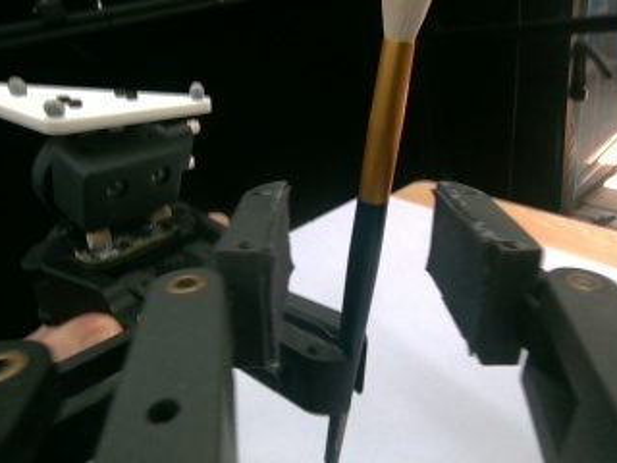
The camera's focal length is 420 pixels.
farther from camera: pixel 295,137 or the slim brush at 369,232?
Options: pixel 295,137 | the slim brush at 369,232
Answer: pixel 295,137
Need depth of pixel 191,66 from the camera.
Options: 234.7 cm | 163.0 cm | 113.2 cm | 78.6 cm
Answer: 113.2 cm
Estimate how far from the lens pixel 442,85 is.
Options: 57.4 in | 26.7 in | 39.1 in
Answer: 57.4 in
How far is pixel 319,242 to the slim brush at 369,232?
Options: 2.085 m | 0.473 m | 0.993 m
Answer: 0.473 m
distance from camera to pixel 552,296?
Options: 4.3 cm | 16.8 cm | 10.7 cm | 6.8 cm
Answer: 6.8 cm
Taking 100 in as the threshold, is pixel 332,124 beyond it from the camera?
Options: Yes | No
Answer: No
